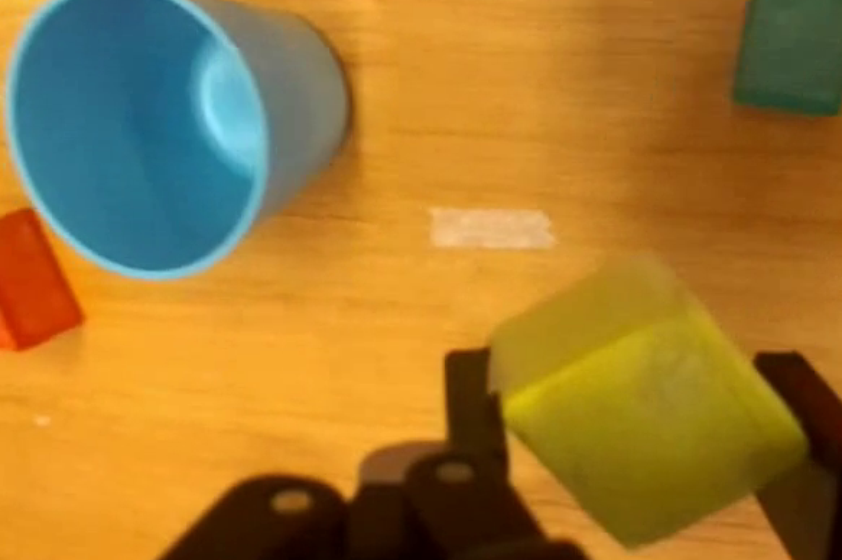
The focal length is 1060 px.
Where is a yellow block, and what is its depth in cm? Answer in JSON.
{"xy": [660, 420], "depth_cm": 14.5}
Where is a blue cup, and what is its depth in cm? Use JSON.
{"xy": [156, 129], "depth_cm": 33.2}
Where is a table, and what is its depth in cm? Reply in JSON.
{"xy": [172, 465], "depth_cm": 42.0}
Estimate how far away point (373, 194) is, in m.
0.36
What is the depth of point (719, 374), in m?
0.14
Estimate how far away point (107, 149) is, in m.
0.31
